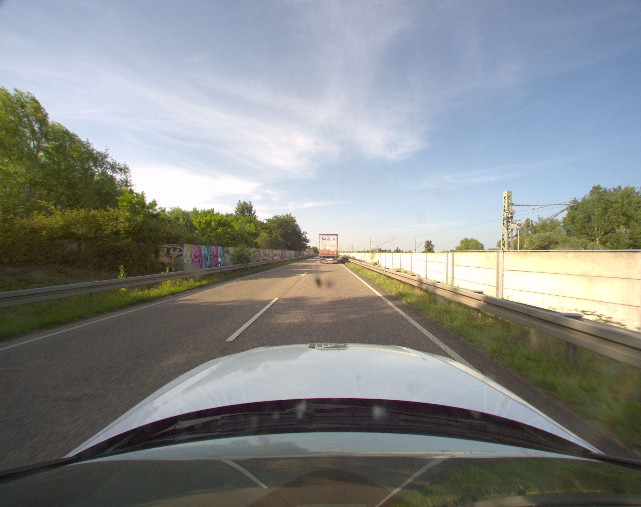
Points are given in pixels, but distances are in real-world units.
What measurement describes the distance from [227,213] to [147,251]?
33680 millimetres

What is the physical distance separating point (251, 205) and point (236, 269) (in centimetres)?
5079

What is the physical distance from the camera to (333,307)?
6.72 m

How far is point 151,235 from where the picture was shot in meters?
12.9

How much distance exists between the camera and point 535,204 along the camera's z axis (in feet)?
51.2

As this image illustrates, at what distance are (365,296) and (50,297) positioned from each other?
27.4ft

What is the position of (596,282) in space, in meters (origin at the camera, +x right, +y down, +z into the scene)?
(11.30, 1.26, 10.00)

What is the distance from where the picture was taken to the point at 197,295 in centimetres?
887

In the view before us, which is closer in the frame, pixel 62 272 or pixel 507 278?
pixel 62 272

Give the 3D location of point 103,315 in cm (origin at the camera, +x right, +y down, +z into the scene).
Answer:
(-566, 159, 613)

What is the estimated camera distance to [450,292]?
19.0 feet

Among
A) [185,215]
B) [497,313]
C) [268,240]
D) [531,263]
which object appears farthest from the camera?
[268,240]

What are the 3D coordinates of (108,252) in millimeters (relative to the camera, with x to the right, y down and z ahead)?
(-10663, 9, 11828)

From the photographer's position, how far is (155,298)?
8.15m

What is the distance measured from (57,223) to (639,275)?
78.5 ft

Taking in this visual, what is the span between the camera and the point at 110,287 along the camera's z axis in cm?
718

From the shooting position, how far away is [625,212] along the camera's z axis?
45241mm

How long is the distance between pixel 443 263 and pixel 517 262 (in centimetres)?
1176

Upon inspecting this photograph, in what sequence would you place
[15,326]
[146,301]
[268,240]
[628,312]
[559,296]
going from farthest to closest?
[268,240] → [559,296] → [628,312] → [146,301] → [15,326]

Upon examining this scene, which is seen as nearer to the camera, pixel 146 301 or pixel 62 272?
pixel 146 301

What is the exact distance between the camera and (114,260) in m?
12.0

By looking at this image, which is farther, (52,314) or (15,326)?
(52,314)

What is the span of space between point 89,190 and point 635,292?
27266 millimetres
